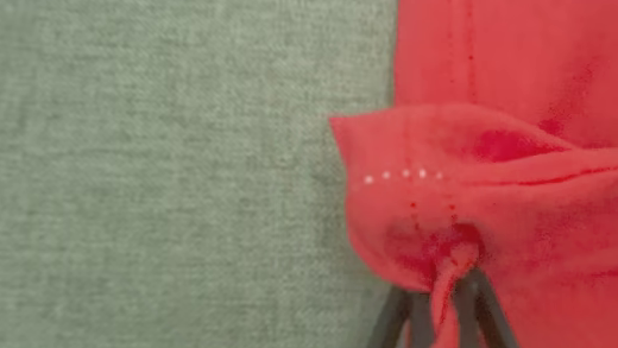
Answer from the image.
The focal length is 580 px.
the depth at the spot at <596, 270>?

About 0.105m from the camera.

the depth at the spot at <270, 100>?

About 0.121m from the camera.

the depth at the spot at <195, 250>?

About 0.107m from the camera.

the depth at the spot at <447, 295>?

About 0.087m from the camera.

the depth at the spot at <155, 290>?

About 0.104m from the camera.

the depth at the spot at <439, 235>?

About 0.093m from the camera.

